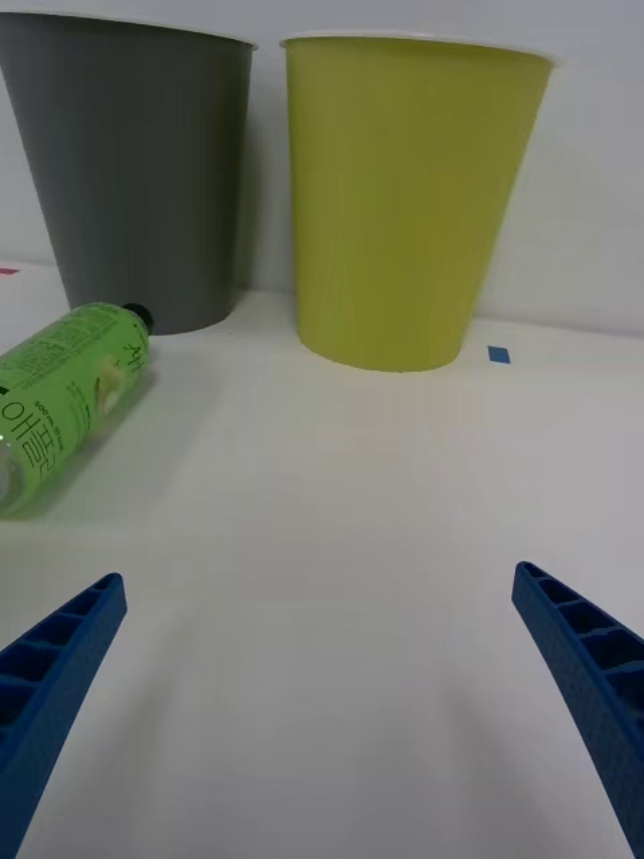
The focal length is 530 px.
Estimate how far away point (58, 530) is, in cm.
26.0
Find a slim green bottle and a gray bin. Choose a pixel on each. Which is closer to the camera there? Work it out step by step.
Slim green bottle: pixel (52, 392), depth ≈ 26.8 cm
Gray bin: pixel (134, 163), depth ≈ 39.1 cm
Depths: 26.8 < 39.1
Closer to the camera: slim green bottle
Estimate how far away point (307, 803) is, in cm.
16.7
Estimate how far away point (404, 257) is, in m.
0.391
